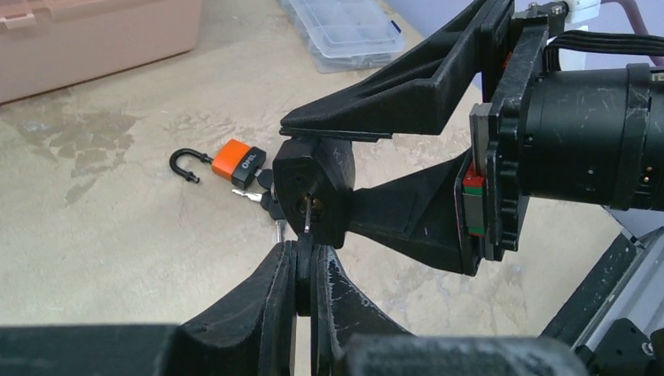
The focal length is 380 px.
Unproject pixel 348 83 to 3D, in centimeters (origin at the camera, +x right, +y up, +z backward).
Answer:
(2.3, 14.6, -53.6)

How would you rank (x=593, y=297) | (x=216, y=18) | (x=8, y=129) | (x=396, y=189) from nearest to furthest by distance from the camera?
(x=396, y=189), (x=8, y=129), (x=593, y=297), (x=216, y=18)

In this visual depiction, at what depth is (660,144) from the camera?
132mm

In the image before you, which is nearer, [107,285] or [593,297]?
[107,285]

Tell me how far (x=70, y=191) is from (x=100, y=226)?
1.86 inches

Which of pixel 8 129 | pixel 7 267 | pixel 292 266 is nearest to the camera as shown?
pixel 292 266

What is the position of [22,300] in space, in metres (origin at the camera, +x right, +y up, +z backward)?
(-0.241, -0.087, -0.289)

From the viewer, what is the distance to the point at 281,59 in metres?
0.523

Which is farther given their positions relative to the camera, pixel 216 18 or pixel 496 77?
pixel 216 18

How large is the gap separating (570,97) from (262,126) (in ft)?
1.157

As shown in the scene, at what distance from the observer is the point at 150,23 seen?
0.400m

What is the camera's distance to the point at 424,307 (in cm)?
38.2

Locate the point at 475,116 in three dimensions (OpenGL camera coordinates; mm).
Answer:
(51, 26, -137)

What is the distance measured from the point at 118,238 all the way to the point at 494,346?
1.204ft

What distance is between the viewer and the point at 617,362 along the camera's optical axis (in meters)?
0.391

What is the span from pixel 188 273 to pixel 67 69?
24.6 cm

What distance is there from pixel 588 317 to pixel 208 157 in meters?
0.459

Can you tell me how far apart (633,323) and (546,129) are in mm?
437

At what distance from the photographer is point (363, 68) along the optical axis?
0.559 meters

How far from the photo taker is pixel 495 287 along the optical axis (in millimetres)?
418

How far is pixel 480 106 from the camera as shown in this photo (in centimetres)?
13.9

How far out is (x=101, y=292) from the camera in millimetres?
308

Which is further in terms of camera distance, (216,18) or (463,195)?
(216,18)
